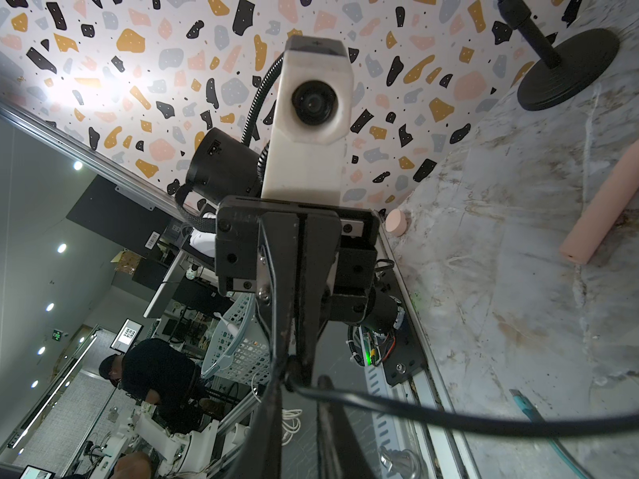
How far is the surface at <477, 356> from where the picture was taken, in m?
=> 0.340 m.
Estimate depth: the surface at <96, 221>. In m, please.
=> 0.717 m.
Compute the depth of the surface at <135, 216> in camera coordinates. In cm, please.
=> 77.5 cm.
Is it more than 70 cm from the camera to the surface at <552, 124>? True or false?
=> False.
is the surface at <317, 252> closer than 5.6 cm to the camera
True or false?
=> False.
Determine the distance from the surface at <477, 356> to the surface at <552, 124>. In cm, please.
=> 32.6 cm.
